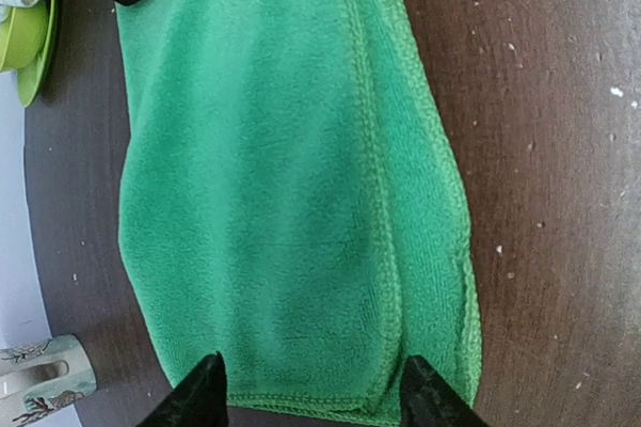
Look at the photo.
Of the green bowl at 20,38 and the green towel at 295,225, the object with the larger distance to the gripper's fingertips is the green bowl.
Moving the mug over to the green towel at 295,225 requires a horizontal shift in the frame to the right.
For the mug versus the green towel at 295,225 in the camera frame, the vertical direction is down.
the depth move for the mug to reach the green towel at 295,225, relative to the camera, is closer
